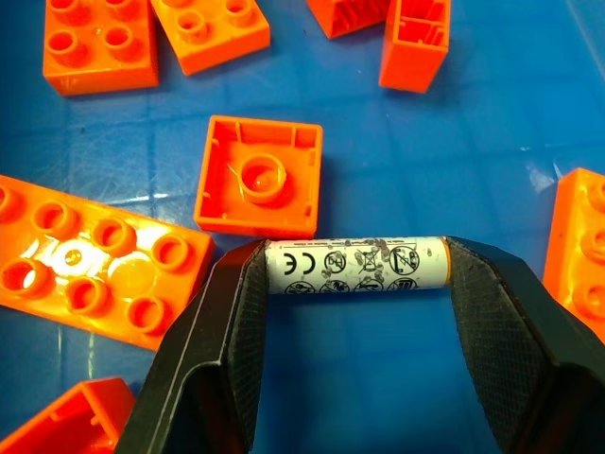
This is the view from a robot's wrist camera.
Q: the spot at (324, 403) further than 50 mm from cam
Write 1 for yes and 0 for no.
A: 1
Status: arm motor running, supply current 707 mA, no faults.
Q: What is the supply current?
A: The supply current is 707 mA.
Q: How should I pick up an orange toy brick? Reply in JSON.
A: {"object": "orange toy brick", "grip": "opposite side walls", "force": "moderate"}
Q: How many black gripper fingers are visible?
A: Two fingers.
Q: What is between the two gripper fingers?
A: It is a white cylindrical battery with black printed symbols.
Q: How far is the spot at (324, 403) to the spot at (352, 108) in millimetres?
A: Around 91 mm.
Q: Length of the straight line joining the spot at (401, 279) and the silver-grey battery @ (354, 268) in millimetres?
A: My estimate is 13 mm.
